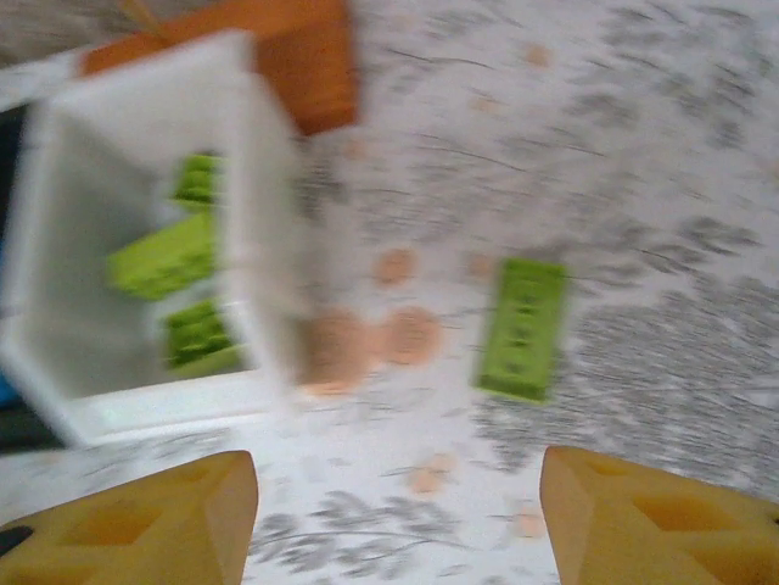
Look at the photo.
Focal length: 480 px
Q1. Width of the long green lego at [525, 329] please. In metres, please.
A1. I'd say 0.032 m.

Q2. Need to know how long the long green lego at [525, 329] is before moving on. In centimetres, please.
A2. 6.5 cm.

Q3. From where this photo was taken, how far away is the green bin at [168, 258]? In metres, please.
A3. I'd say 0.252 m.

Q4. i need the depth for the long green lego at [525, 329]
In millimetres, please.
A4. Looks like 216 mm.

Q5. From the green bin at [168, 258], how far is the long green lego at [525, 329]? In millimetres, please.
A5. roughly 186 mm

